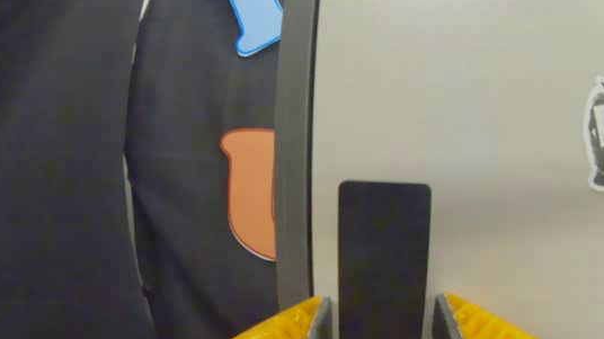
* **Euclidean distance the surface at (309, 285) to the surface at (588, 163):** 12.4 centimeters
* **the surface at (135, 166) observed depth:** 78.3 centimeters
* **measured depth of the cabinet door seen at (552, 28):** 10.3 centimeters
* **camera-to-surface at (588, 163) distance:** 10.2 centimeters
